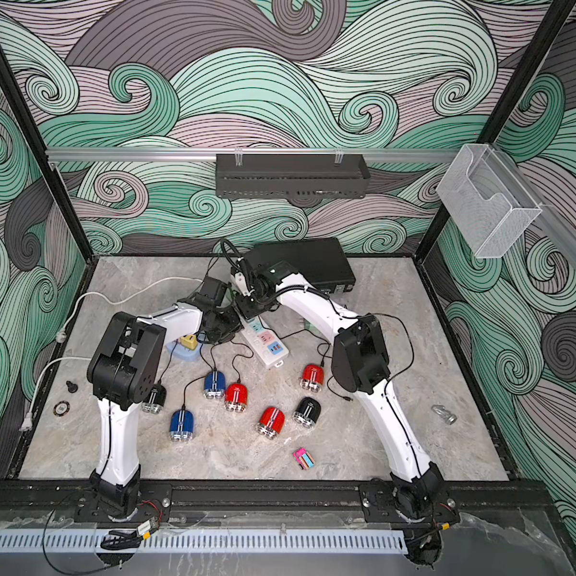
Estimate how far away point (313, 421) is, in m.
0.84
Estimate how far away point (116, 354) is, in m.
0.57
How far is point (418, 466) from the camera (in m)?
0.64
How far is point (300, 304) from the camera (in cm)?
69.9
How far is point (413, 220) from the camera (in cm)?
117.8
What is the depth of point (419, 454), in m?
0.65
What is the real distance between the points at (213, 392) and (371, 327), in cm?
44.1
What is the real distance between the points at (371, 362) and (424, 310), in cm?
56.2
